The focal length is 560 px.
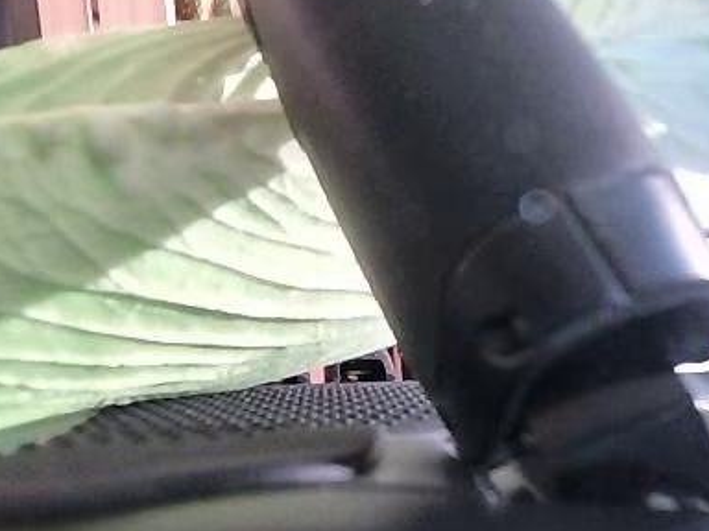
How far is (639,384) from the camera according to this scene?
61 mm

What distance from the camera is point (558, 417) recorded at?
6.0 centimetres

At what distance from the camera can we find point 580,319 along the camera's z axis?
0.06 meters

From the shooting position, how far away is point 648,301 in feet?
0.18

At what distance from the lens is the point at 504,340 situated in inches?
2.28

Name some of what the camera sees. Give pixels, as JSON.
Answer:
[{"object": "green leaves", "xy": [32, 297]}]

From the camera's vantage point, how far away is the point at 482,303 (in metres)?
0.06

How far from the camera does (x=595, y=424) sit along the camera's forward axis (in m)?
0.06
